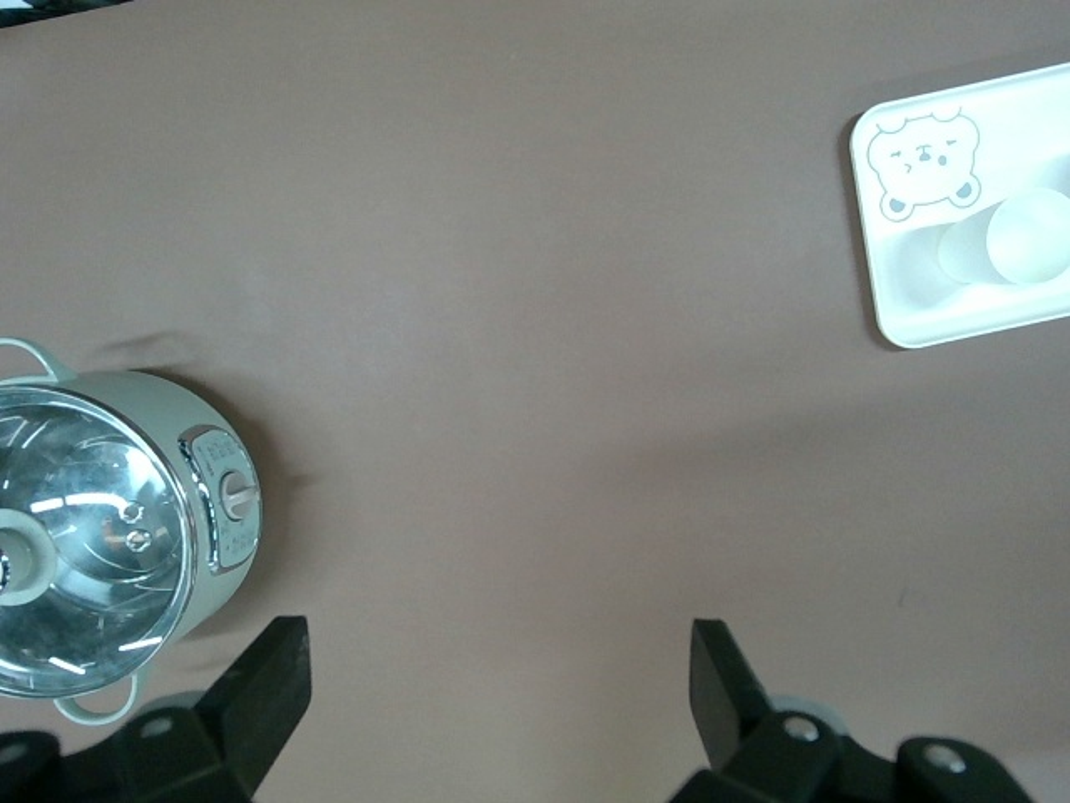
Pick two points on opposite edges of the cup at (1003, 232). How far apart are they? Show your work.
Physical size: about 6.1 cm
Edge pixels: (1003, 203), (1003, 281)
Size in pixels = 281 - 203 = 78 px
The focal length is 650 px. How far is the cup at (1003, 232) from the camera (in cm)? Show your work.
Depth = focal length * physical size / size in pixels = 650 * 6.1 / 78 = 50.8 cm
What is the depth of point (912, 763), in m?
0.095
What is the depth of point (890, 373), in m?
0.607
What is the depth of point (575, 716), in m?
0.640
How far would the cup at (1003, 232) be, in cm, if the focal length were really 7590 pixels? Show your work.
Depth = focal length * physical size / size in pixels = 7590 * 6.1 / 78 = 593.6 cm
